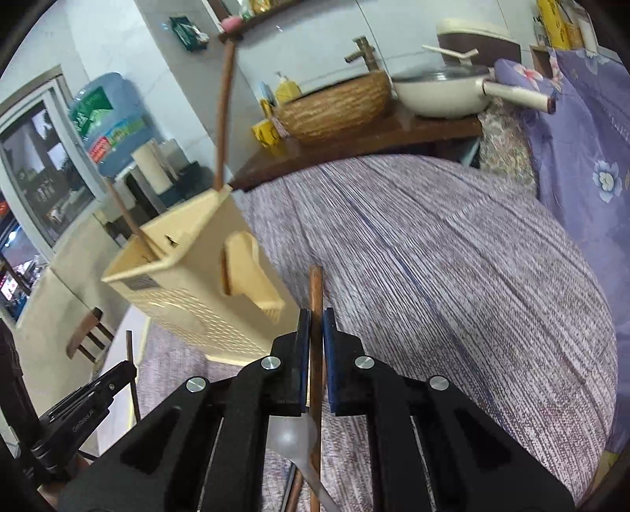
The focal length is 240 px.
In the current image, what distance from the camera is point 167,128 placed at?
0.692 meters

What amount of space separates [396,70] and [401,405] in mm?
1048

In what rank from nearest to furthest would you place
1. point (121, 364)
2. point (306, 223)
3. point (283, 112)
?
point (121, 364) → point (306, 223) → point (283, 112)

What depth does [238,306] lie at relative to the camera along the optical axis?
0.474ft

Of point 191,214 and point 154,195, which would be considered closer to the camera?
point 191,214

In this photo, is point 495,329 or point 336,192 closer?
point 495,329

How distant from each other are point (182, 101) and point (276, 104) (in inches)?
16.04

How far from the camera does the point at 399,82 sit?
462mm

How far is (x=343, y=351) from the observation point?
0.282ft

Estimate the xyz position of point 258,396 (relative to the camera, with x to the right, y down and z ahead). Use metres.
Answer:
(-0.017, 0.041, 0.060)

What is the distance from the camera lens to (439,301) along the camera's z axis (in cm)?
19.5

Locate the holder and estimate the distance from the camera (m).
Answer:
(189, 287), 0.120 m

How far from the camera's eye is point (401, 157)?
408 mm

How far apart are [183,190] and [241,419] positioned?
2.587 feet

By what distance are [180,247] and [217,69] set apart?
3.292 ft

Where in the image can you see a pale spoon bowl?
(293,435)

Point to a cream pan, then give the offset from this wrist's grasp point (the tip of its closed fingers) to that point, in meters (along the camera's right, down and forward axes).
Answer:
(440, 95), offset (0.281, -0.394, 0.276)

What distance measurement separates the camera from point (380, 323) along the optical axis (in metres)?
0.206

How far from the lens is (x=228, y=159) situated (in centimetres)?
78.8

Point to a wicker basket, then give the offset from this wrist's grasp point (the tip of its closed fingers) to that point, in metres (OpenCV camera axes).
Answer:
[338,106], offset (0.058, -0.412, 0.403)

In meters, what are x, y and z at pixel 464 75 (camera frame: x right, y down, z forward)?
(0.334, -0.402, 0.353)
